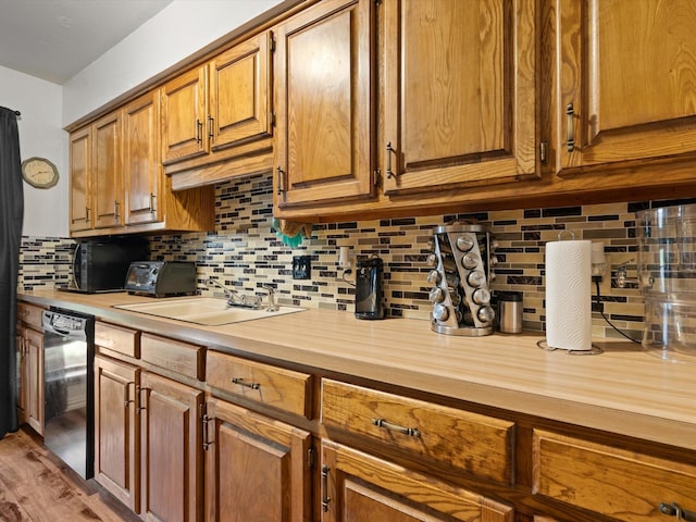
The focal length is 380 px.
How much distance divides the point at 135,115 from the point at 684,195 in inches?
100

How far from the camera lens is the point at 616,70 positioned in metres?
0.86

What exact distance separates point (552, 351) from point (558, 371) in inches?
7.2

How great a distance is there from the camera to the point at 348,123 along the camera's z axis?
1.31m

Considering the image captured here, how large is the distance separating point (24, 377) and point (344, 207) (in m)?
2.56

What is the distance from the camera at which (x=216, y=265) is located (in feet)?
7.55

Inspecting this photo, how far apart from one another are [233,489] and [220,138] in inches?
54.8

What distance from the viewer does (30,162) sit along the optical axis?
2770 mm

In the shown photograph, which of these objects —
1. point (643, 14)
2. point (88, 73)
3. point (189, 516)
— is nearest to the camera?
point (643, 14)

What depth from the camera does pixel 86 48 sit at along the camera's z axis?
94.8 inches

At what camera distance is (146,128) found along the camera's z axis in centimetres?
217

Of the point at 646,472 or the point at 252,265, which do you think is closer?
the point at 646,472

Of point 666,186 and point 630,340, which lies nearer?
point 666,186

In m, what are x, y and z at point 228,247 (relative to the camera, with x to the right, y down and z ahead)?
(-0.69, -0.08, 2.23)

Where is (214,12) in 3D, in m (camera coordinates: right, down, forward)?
(-0.60, -1.11, 1.72)

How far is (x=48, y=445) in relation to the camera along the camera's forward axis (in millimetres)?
2168

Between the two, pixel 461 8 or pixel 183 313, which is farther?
pixel 183 313

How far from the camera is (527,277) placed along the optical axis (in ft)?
4.17

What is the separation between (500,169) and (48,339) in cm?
246

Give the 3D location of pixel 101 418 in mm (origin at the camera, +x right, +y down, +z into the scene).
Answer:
(-1155, 737, 1800)

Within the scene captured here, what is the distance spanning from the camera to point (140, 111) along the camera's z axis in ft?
7.23

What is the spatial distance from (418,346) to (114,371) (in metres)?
1.41

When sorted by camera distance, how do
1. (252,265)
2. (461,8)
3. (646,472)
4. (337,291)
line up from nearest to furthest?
(646,472), (461,8), (337,291), (252,265)
